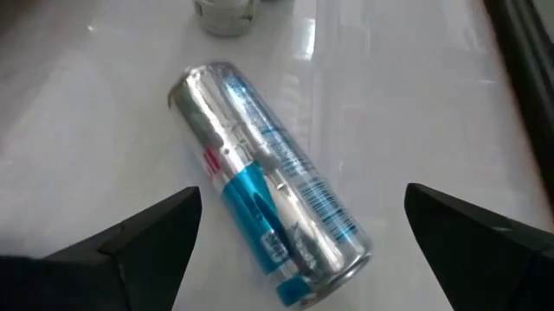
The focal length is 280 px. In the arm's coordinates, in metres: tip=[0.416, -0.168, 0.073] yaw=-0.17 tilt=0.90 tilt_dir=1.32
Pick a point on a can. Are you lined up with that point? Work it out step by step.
Can: at (308, 241)
Spot straight below the gripper: (292, 223)
Offset right in the picture ≈ 0.007 m
Offset up in the picture ≈ -0.008 m
Picture right, in the arm's axes = (cos(yaw), sin(yaw)) = (cos(-0.17), sin(-0.17)) = (0.986, -0.169)
Picture up, in the arm's axes = (-sin(yaw), cos(yaw)) = (0.169, 0.986)
Move = offset right * picture right + offset up * picture up = 0.007 * (0.986, -0.169) + (-0.008) * (0.169, 0.986) = (0.006, -0.009) m
Target = tip + move = (0.416, -0.168) + (0.006, -0.009) = (0.422, -0.177) m
Length of the move = sqrt(0.006^2 + (-0.009)^2) = 0.011 m
Lined up (within 0.02 m)? 0.011 < 0.02, so yes
